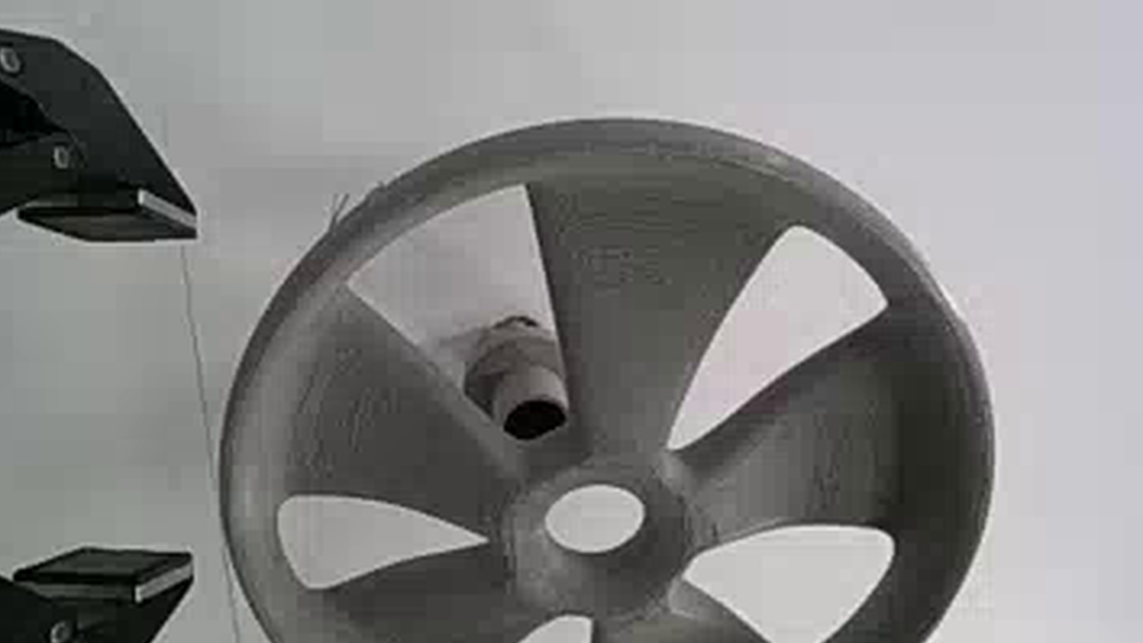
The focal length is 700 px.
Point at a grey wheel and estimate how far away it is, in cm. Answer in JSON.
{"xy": [854, 447], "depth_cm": 26.7}
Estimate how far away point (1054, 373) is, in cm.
46.4
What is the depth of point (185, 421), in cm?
44.2
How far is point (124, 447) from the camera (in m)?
0.446
